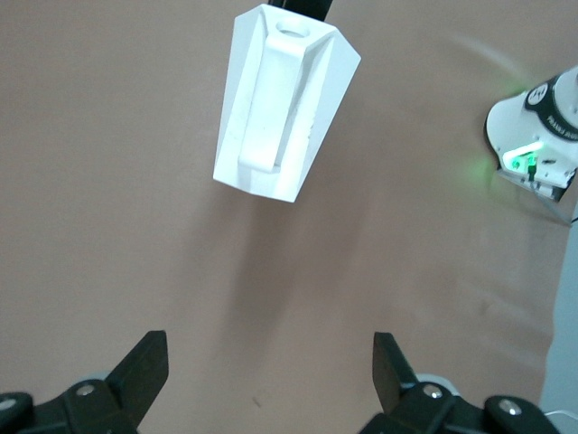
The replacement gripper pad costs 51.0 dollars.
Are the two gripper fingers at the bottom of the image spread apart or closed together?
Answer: Spread apart
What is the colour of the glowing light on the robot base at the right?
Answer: Green
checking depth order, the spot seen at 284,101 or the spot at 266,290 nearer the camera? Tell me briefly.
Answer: The spot seen at 284,101, by the look of it.
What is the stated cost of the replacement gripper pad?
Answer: The replacement gripper pad costs 51.0 dollars.
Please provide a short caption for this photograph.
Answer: Robot gripper above a brown tabletop
